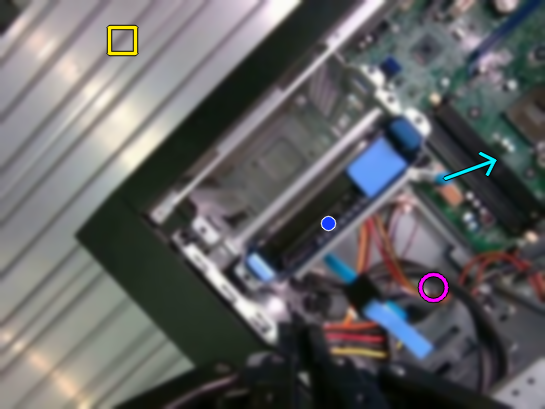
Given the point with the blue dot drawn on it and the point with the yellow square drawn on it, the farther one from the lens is the point with the yellow square drawn on it.
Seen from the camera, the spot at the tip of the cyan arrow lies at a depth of 11.9 inches.
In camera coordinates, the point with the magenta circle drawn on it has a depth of 12.1 inches.
